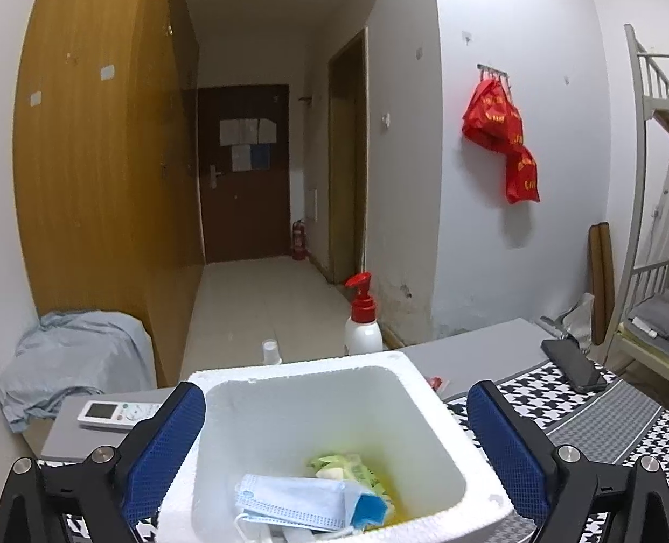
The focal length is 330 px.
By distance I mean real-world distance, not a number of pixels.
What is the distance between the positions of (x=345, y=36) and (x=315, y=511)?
9.178 ft

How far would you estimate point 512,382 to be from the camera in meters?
0.457

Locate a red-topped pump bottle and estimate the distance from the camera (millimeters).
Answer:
(363, 324), 357 millimeters

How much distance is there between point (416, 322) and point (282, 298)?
1397 millimetres

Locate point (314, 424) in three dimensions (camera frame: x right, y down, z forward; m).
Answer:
(-0.017, 0.128, 0.258)

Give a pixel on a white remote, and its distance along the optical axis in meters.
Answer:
[117,413], 0.362 meters

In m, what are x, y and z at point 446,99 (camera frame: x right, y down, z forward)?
(0.477, -0.744, 1.228)

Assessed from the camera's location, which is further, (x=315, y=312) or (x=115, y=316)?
(x=315, y=312)

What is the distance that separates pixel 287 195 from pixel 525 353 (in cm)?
351.8

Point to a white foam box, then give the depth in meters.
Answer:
[440, 431], 0.179 meters

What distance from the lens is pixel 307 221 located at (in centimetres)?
375.2

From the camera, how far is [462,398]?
0.433 meters

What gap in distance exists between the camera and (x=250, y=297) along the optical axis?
108.78 inches

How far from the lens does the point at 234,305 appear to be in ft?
8.536

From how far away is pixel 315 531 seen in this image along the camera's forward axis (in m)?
0.200

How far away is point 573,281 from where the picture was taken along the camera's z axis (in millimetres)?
1839

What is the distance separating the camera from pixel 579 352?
1.625 feet

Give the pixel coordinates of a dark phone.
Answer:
(575, 364)

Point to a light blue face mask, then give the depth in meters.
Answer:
(295, 501), 0.215 meters

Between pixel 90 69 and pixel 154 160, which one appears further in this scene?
pixel 154 160

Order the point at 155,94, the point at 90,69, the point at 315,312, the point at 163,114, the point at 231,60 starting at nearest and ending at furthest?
the point at 90,69 → the point at 155,94 → the point at 163,114 → the point at 315,312 → the point at 231,60

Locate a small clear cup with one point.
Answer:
(272,352)

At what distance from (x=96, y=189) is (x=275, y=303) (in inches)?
70.60
